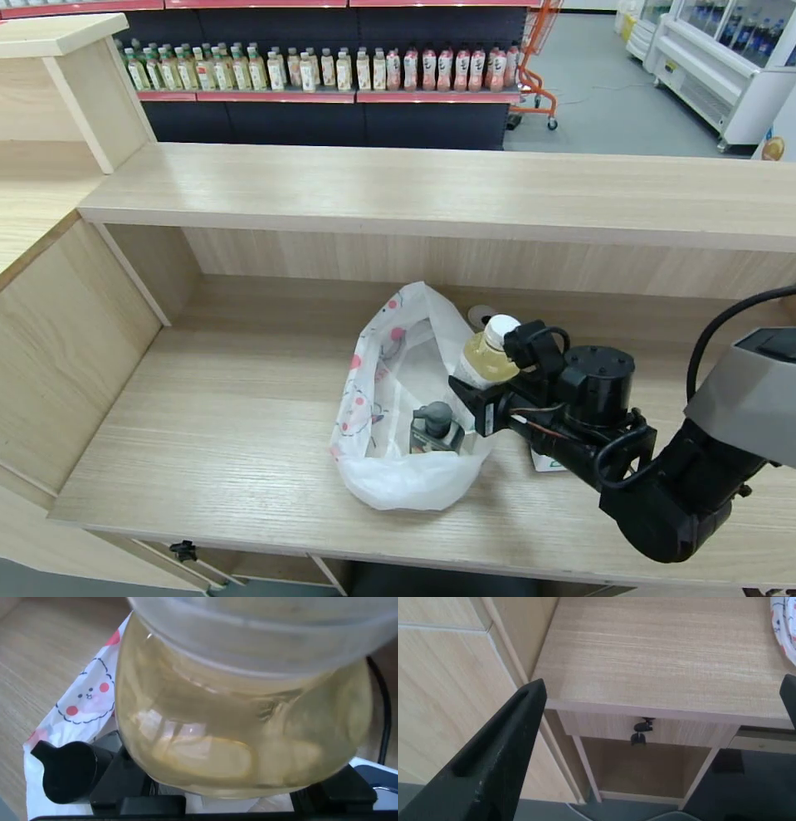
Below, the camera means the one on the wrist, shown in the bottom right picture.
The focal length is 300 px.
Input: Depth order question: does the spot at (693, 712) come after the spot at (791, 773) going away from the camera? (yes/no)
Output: no
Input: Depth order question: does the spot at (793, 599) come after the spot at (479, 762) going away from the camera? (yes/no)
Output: yes
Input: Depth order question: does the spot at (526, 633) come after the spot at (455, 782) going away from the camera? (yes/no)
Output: yes
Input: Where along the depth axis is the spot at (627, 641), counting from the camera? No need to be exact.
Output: about 18 in
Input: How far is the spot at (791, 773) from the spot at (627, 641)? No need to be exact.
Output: about 36 in
